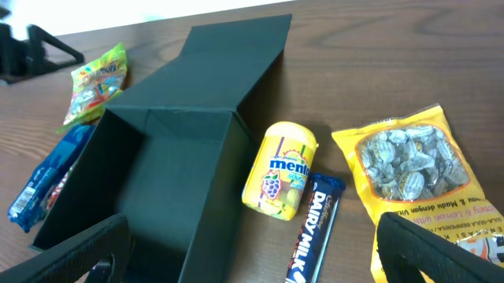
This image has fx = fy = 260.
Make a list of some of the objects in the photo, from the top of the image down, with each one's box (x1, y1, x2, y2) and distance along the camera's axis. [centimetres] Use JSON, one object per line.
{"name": "black open box", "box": [33, 15, 291, 282], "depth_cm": 36.6}
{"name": "yellow candy bag", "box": [58, 43, 127, 131], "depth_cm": 48.5}
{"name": "yellow candy bag", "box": [332, 105, 504, 282], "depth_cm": 22.5}
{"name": "yellow mentos container", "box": [242, 122, 317, 220], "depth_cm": 23.7}
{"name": "blue snack package", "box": [7, 125, 94, 233], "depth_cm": 36.4}
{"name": "blue snack package", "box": [285, 174, 346, 283], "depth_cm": 22.3}

